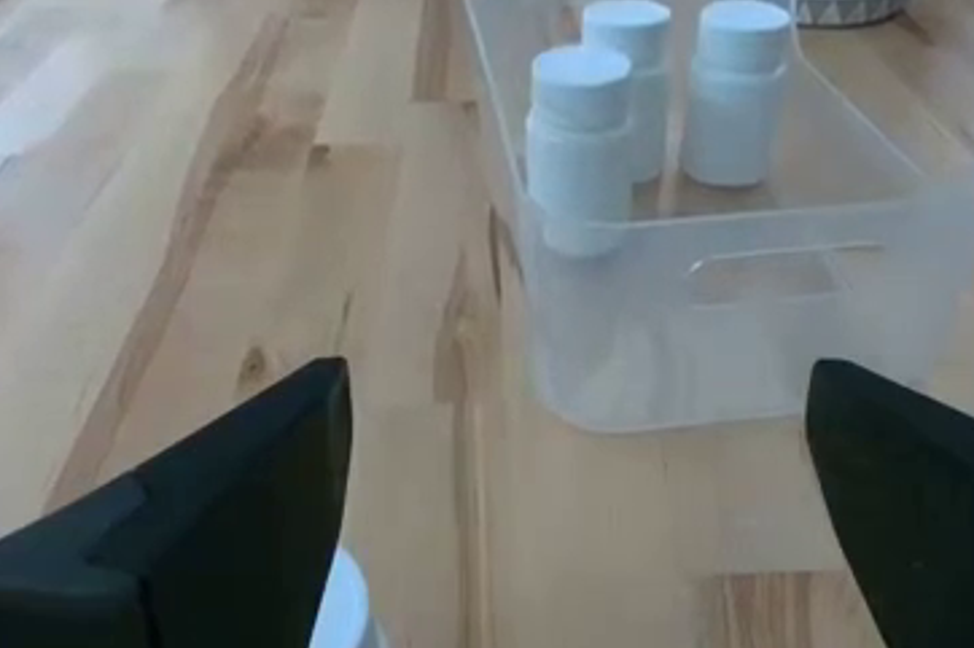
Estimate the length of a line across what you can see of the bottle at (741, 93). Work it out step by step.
Actual size ≈ 4.0 cm
Endpoints: (689, 88), (782, 98)
Apparent size = √((782 - 689)² + (98 - 88)²) = 94 px
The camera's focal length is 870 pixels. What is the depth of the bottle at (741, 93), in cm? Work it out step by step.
Distance from the camera = focal length × actual size / apparent size = 870 × 4.0 / 94 = 37.0 cm
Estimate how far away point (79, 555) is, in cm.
6.0
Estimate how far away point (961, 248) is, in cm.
25.5
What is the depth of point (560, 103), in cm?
31.8
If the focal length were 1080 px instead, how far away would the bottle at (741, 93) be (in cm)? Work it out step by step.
Distance from the camera = focal length × actual size / apparent size = 1080 × 4.0 / 94 = 46.0 cm
